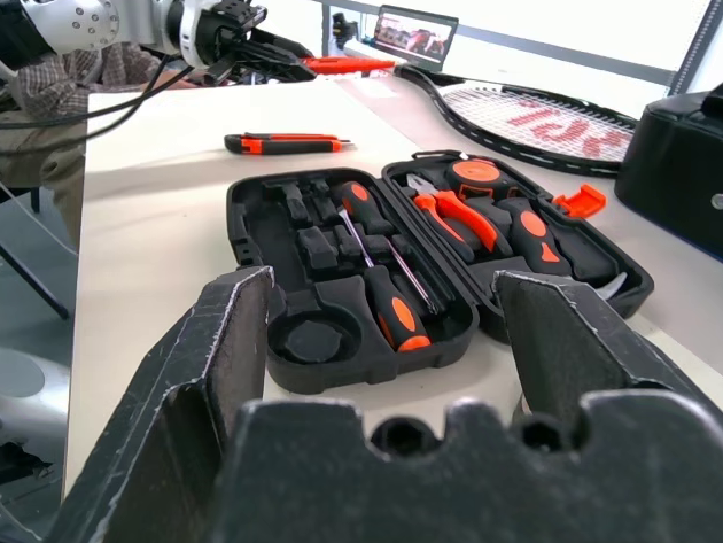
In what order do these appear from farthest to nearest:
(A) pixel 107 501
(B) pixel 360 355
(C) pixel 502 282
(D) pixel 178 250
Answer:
(D) pixel 178 250, (B) pixel 360 355, (C) pixel 502 282, (A) pixel 107 501

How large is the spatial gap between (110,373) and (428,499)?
27.3 centimetres

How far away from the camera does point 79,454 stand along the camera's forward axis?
0.225m

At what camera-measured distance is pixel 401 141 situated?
23.16 inches

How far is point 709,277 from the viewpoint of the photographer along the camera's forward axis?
1.277 ft

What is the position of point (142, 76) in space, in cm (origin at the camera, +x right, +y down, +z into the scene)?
(-59.2, -53.0, 120.7)

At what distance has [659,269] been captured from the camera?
1.292 ft

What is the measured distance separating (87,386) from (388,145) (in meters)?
0.436

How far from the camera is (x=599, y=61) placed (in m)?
0.936

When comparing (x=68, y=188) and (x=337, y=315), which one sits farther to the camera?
(x=68, y=188)

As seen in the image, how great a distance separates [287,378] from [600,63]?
0.999 metres

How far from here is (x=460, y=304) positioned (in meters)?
0.302

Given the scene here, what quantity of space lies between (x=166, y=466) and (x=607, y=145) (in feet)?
2.197

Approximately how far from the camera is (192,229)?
39.5 cm

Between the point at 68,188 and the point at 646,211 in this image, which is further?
the point at 68,188

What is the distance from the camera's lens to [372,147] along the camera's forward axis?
570mm

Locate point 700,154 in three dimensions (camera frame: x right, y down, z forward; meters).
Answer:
(0.305, -0.105, 0.406)
